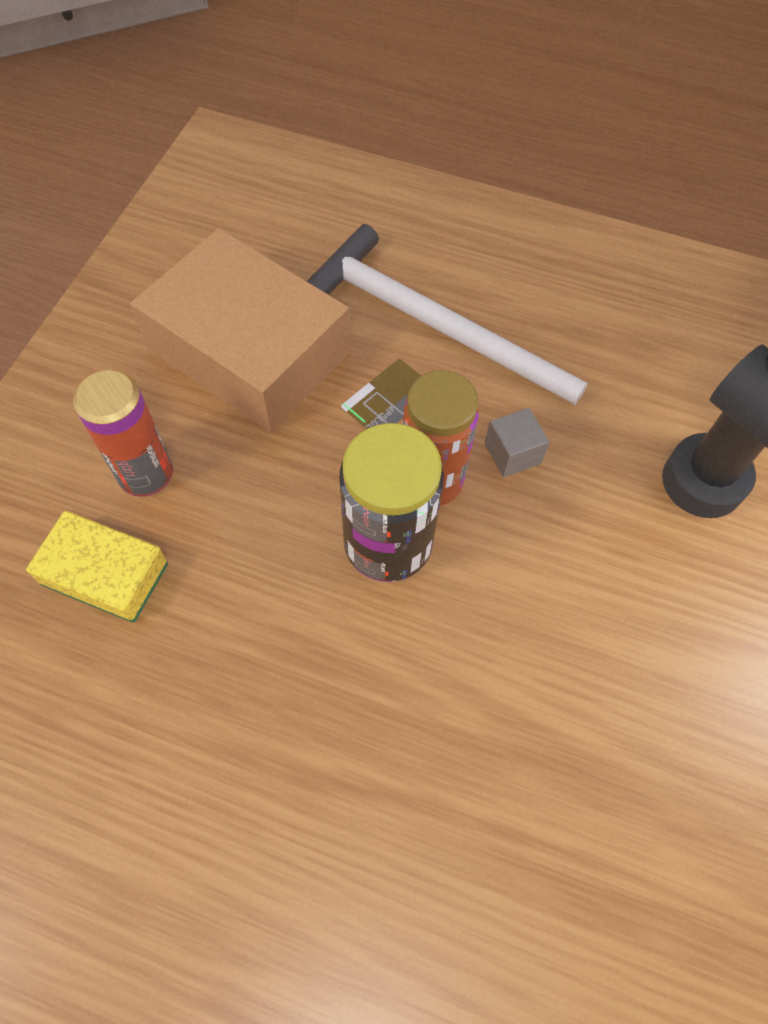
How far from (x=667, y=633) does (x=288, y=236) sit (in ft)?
1.94

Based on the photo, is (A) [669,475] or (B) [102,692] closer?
(B) [102,692]

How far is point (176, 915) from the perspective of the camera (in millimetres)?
592

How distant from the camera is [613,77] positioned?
2.09 m

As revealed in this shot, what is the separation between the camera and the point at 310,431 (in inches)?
30.96

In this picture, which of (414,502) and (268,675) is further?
(268,675)

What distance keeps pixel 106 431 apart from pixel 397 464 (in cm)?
24.1

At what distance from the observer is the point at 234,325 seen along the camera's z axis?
756 millimetres

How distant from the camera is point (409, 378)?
2.678ft

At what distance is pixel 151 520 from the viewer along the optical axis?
2.425 ft

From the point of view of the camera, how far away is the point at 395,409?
79.9 cm

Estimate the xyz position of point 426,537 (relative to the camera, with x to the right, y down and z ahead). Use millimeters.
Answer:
(35, 21, 657)

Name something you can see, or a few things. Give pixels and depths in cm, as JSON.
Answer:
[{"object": "can", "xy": [124, 431], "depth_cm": 65.1}, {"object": "hammer", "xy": [438, 315], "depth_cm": 82.5}]

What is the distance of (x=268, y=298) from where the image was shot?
77.2 centimetres

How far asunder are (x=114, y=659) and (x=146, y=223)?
514 millimetres

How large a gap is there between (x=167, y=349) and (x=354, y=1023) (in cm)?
60.8

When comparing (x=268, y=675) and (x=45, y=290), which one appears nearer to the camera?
(x=268, y=675)

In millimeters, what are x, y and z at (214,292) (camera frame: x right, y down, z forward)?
(-166, -215, 774)
